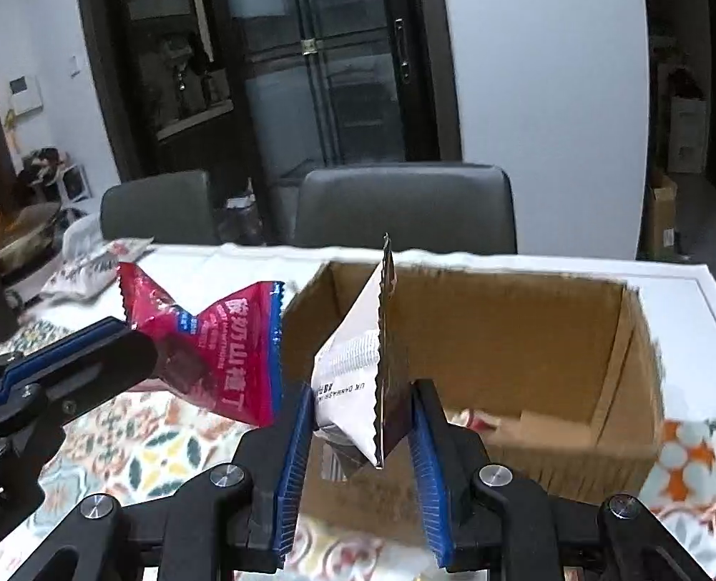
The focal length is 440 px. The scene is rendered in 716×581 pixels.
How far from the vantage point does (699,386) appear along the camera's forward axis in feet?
1.108

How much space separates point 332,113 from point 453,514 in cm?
157.4

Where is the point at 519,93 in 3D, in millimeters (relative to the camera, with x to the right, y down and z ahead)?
(474, -573, 1136)

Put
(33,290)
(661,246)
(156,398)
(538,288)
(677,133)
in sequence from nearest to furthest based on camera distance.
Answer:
(538,288), (156,398), (33,290), (661,246), (677,133)

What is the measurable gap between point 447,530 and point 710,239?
260.9 cm

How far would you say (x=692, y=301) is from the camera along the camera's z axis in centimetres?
44.6

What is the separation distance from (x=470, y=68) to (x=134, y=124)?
1.553 meters

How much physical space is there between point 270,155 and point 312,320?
1487 millimetres

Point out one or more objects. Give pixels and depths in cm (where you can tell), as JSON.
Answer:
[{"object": "white snack packet", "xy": [360, 368]}, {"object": "pink packet", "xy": [217, 346], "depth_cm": 15.2}, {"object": "box", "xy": [582, 354], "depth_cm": 30.1}]

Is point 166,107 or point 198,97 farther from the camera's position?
point 198,97

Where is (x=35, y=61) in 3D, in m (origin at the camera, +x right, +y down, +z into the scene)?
(-1.713, -1.187, 1.628)

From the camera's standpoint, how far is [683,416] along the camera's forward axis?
1.039ft

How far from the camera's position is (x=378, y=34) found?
4.165 feet

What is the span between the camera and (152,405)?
45.4cm

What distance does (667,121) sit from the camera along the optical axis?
2.586 metres

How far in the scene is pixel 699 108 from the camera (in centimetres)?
229.6

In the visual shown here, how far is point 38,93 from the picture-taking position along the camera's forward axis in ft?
5.673

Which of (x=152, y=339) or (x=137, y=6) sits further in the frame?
(x=137, y=6)
